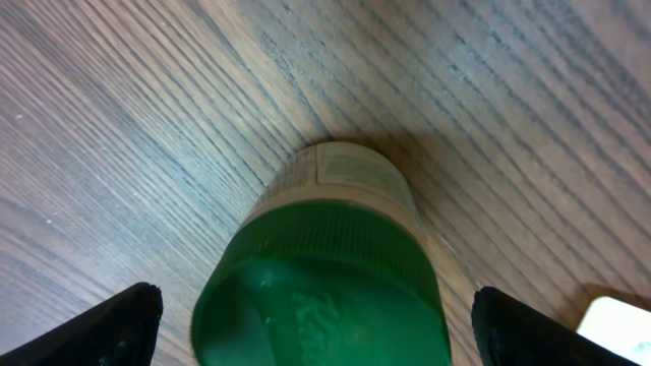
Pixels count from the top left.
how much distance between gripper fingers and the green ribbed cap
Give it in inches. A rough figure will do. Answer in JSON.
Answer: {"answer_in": 1}
